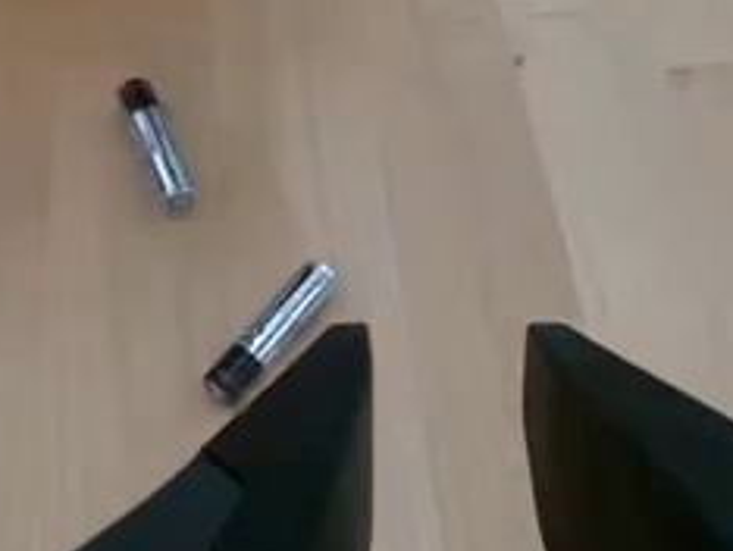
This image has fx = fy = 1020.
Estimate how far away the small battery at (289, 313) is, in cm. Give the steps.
Actual span ≈ 4.4 cm
Edges: (216, 395), (331, 267)
Span in pixels = sqrt((331 - 216)^2 + (395 - 267)^2) = 172 px
Depth = focal length * actual span / span in pixels = 1020 * 4.4 / 172 = 26.1 cm
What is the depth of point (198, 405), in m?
0.250
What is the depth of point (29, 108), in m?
0.298
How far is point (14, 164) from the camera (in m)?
0.286
